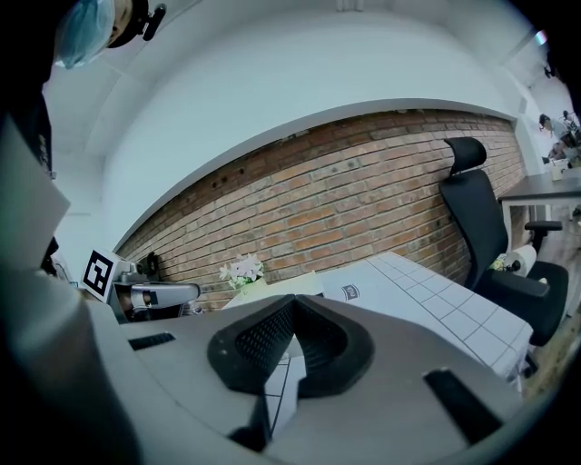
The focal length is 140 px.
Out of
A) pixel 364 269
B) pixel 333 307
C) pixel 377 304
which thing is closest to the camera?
pixel 333 307

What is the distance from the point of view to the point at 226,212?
725mm

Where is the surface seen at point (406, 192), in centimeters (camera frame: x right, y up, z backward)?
(56.0, 18.3, -55.0)

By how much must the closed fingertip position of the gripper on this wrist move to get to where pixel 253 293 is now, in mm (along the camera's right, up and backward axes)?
(-163, -226, -450)

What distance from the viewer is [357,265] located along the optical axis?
0.578 meters

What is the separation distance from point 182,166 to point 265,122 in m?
0.530

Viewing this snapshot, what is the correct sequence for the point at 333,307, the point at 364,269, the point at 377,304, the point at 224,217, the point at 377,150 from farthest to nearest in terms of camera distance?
1. the point at 224,217
2. the point at 377,150
3. the point at 364,269
4. the point at 377,304
5. the point at 333,307

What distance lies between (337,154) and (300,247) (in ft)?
1.604

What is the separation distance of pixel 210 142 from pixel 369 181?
32.07 inches

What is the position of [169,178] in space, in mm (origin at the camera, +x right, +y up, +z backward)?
(-750, 314, -637)

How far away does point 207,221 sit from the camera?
755 millimetres

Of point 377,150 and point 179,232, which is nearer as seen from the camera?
point 377,150

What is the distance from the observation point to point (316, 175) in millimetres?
626

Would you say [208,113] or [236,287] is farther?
[208,113]

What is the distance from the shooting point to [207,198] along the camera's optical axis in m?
0.745

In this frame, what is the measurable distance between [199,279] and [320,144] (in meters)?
1.102

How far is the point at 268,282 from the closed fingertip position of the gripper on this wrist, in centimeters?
65.3

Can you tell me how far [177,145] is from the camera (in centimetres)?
61.7

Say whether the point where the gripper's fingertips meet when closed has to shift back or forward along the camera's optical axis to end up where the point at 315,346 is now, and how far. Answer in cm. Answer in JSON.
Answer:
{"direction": "back", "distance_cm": 3.5}

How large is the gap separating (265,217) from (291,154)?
345 mm

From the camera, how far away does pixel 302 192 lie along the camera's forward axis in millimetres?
643

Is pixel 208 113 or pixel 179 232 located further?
pixel 179 232

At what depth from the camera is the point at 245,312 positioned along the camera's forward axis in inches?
2.72

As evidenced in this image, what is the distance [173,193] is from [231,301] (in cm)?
75.2

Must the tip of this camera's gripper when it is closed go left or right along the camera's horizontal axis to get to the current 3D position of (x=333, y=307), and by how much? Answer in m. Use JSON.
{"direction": "right", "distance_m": 0.033}

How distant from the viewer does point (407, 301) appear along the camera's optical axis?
0.251 m

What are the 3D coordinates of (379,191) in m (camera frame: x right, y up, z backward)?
(0.410, 0.185, -0.576)
